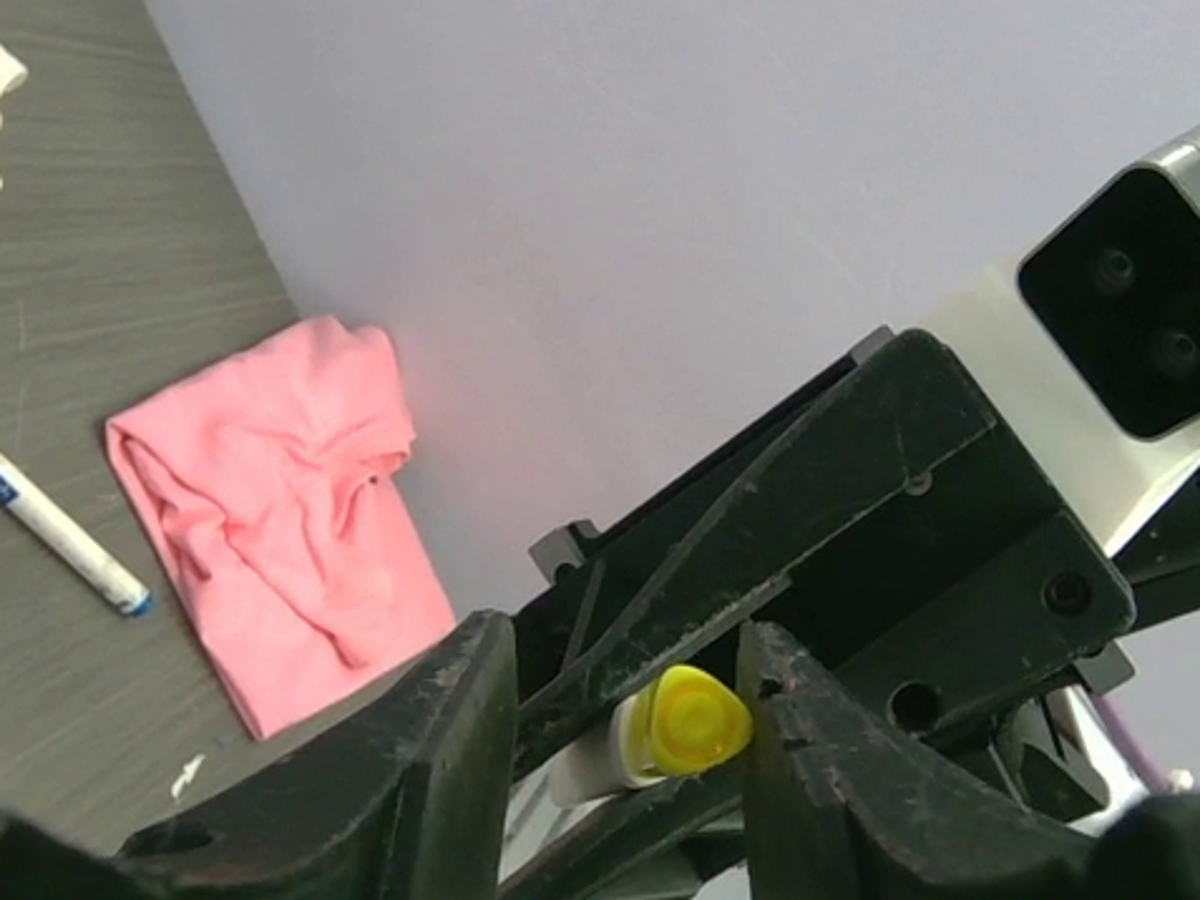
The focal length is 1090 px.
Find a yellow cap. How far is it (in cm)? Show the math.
Location: (700, 725)
Edge pixels: (696, 668), (701, 771)
Size in the image = sqrt((701 - 696)**2 + (771 - 668)**2) = 103 px
Real size ~ 1.2 cm
Distance = focal length * real size / size in the image = 1090 * 1.2 / 103 = 12.7 cm
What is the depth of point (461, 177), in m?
0.746
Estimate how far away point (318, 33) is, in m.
0.744
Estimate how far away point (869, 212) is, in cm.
68.6
